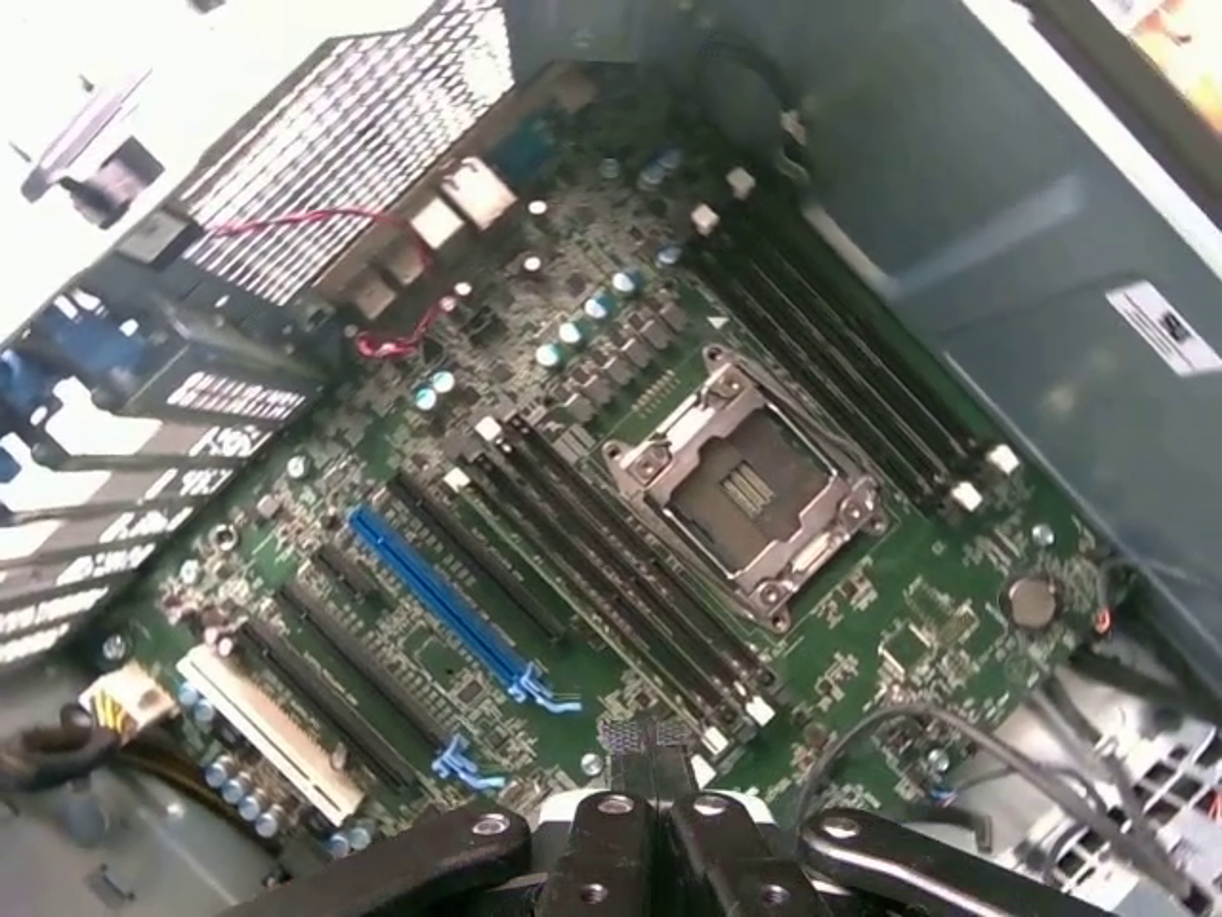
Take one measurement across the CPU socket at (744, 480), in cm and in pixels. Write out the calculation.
Actual size ≈ 8.5 cm
Endpoints: (675, 413), (827, 560)
Apparent size = √((827 − 675)² + (560 − 413)²) = 211 px
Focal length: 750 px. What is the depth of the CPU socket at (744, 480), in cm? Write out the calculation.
Depth = focal length × actual size ÷ apparent size = 750 × 8.5 ÷ 211 = 30.2 cm
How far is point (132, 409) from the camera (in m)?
0.193
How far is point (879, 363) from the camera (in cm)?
30.5
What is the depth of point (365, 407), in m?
0.300
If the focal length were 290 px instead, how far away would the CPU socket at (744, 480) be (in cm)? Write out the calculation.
Depth = focal length × actual size ÷ apparent size = 290 × 8.5 ÷ 211 = 11.7 cm
